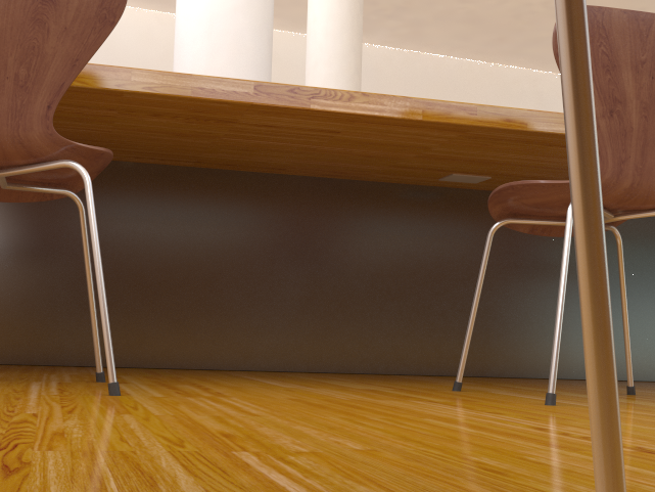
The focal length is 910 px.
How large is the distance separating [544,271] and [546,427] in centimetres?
174

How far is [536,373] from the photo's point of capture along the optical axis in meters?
2.76

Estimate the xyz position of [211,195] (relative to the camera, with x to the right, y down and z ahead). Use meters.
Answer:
(-0.32, -0.14, 2.51)

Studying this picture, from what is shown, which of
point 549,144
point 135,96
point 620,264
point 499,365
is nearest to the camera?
point 135,96

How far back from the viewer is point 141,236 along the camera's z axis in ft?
8.01

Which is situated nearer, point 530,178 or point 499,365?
point 530,178

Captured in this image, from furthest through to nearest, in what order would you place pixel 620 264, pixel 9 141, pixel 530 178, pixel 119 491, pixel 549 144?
pixel 530 178
pixel 549 144
pixel 620 264
pixel 9 141
pixel 119 491

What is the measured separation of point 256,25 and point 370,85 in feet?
16.4

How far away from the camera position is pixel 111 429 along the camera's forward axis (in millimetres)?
879

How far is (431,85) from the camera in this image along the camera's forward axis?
29.2ft

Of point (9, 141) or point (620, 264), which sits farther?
point (620, 264)

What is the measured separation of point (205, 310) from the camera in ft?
8.12

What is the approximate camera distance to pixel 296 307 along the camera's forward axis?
255 cm

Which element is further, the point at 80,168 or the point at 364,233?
the point at 364,233

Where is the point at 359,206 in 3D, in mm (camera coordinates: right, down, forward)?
(91, -115, 2635)

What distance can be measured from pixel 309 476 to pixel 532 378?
2.21 meters

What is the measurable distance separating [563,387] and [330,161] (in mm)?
812

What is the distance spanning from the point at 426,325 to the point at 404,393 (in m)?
0.97

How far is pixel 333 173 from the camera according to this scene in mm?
2545

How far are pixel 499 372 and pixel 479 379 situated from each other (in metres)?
0.24

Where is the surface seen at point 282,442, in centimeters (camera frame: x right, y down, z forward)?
(-4, 18, 83)

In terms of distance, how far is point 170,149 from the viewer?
2.28 metres

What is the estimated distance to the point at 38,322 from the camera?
92.2 inches
